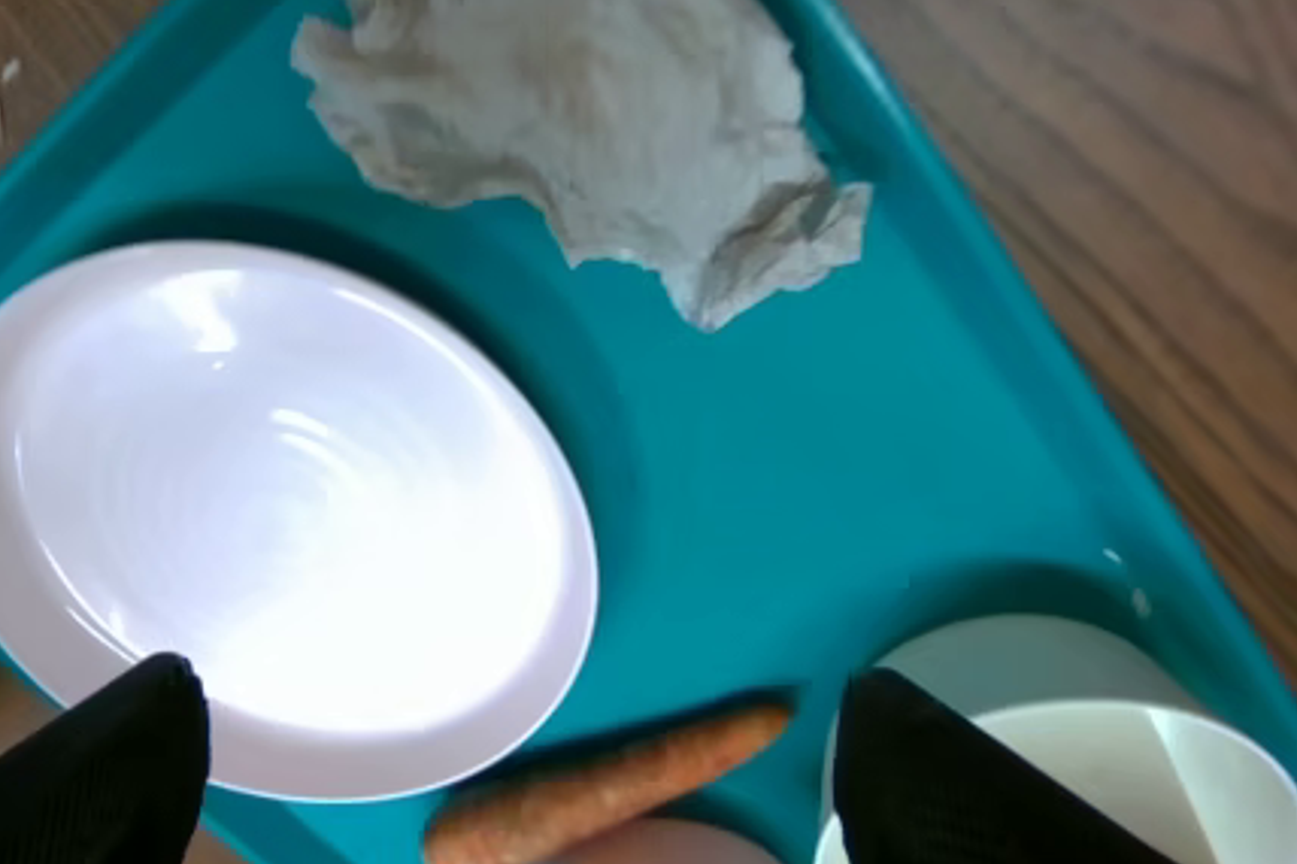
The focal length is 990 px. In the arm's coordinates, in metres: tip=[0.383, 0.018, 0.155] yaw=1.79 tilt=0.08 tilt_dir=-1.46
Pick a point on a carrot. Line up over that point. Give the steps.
Carrot: at (531, 813)
Spot straight below the gripper: (570, 249)
Gap right in the image ≈ -0.006 m
Gap up in the image ≈ -0.183 m
Image right, in the arm's axes = (cos(yaw), sin(yaw)) = (cos(1.79), sin(1.79)) = (-0.217, 0.976)
Image up, in the arm's axes = (-sin(yaw), cos(yaw)) = (-0.976, -0.217)
Move = gap right × image right + gap up × image up = -0.006 × (-0.217, 0.976) + (-0.183) × (-0.976, -0.217) = (0.180, 0.034) m
Goal = tip + move = (0.383, 0.018) + (0.180, 0.034) = (0.563, 0.052) m
Distance to move = √(0.180² + 0.034²) = 0.183 m
Lined up already (within 0.02 m)? 0.183 ≥ 0.02, so no
